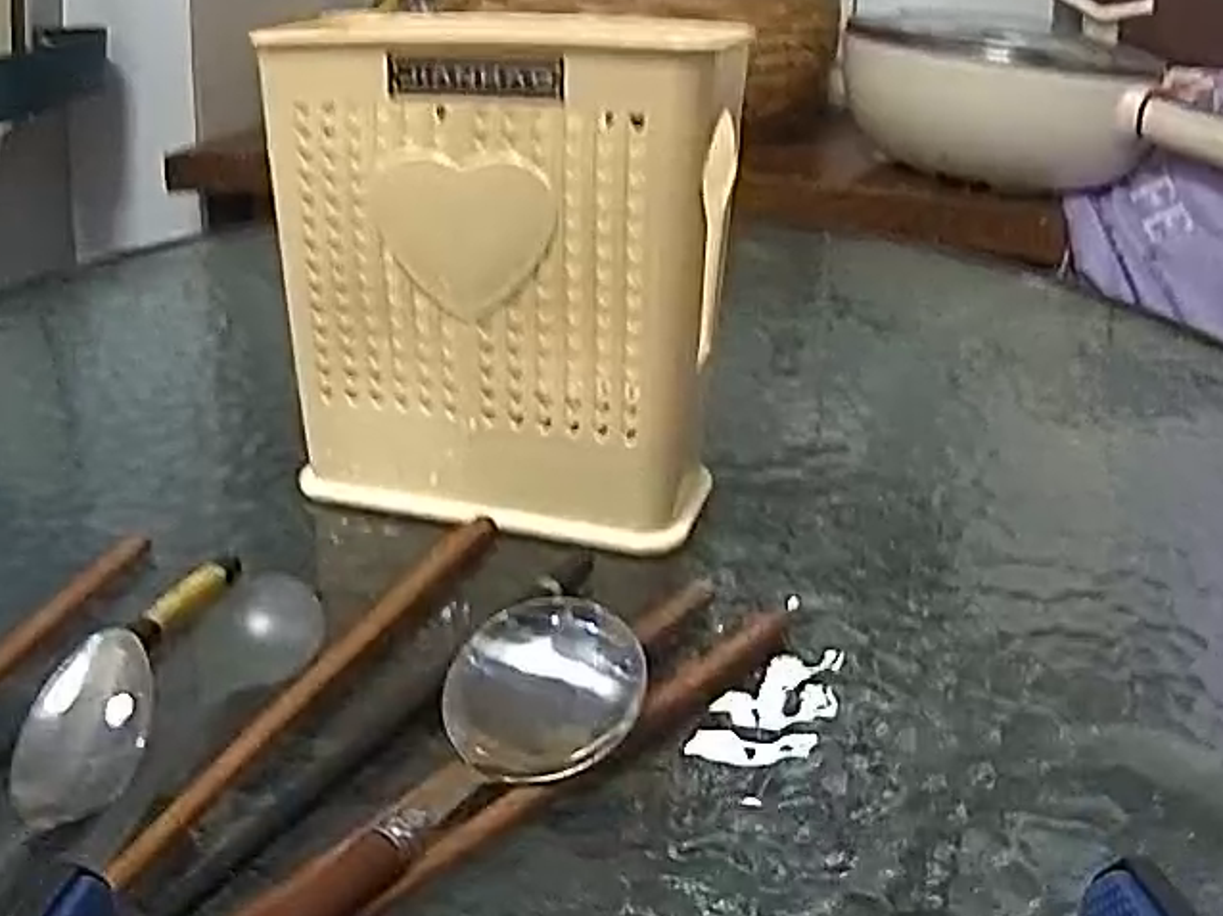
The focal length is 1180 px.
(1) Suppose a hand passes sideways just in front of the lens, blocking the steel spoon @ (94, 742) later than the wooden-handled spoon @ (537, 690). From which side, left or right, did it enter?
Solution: right
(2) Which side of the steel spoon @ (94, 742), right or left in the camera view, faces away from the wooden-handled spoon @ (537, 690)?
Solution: left
